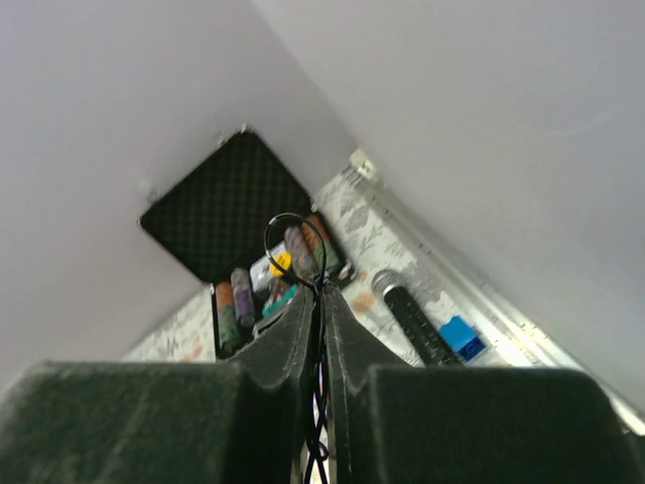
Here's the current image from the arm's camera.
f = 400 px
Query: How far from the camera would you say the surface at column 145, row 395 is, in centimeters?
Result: Maybe 3.2 cm.
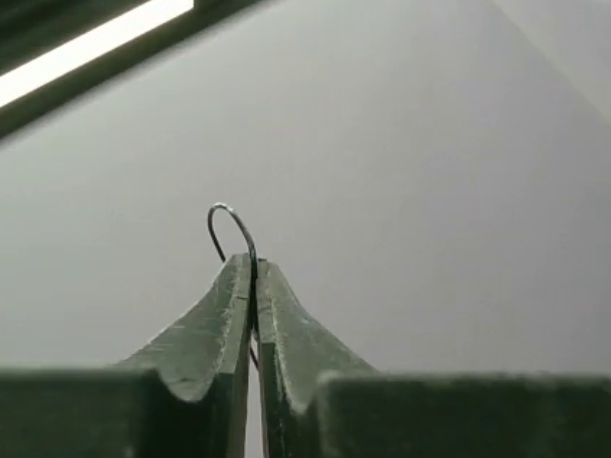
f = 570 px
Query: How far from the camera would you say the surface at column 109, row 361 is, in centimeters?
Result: Maybe 59.0 cm.
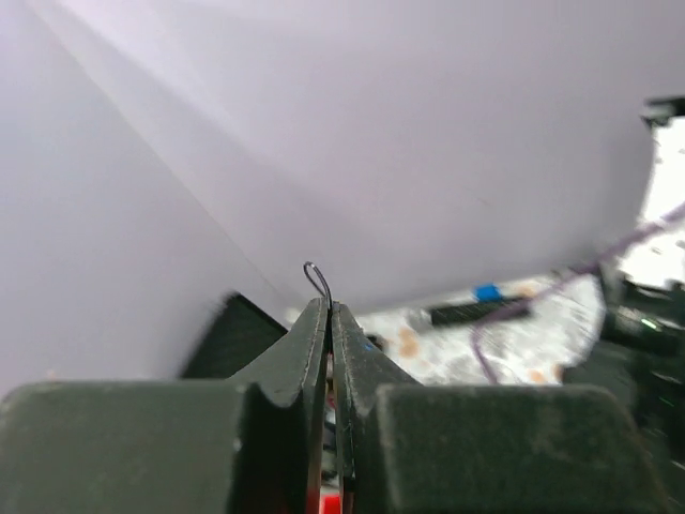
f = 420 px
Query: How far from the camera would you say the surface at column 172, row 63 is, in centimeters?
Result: Maybe 70.8 cm.
